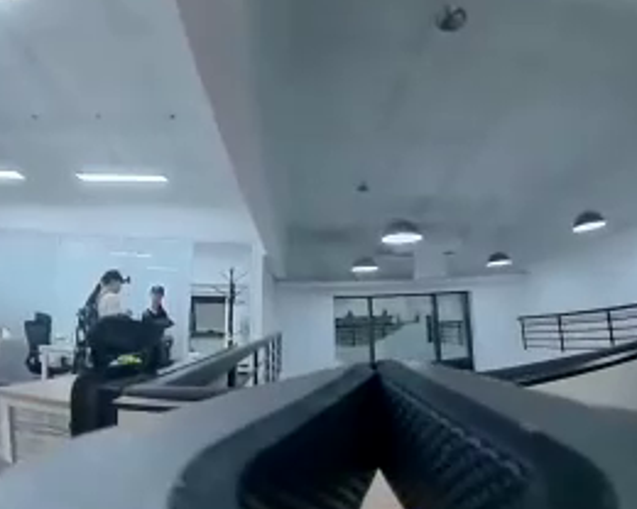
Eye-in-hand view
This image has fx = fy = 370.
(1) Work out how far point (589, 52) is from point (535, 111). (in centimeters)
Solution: 111.9 centimeters
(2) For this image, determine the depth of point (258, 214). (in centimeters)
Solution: 348.1 centimeters
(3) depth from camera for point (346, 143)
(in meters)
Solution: 4.759 meters
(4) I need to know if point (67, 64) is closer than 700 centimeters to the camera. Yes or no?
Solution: Yes
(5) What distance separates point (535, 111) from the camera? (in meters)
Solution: 3.846 meters
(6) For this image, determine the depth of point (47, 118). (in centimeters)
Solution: 425.4 centimeters
